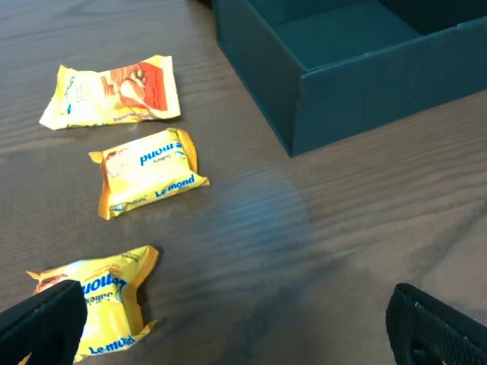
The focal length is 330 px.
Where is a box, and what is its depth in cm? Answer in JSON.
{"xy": [347, 64], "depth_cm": 20.3}
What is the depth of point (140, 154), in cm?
24.4
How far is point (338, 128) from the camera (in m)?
0.254
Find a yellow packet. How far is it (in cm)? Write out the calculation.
Pixel: (126, 94)
Opposite edges: (50, 99), (174, 86)
Size in the image = √((174 - 50)² + (99 - 86)²) = 125 px
Physical size ≈ 11.4 cm
Distance = focal length × physical size / size in the image = 330 × 11.4 / 125 = 30.1 cm
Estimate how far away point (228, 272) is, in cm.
21.1
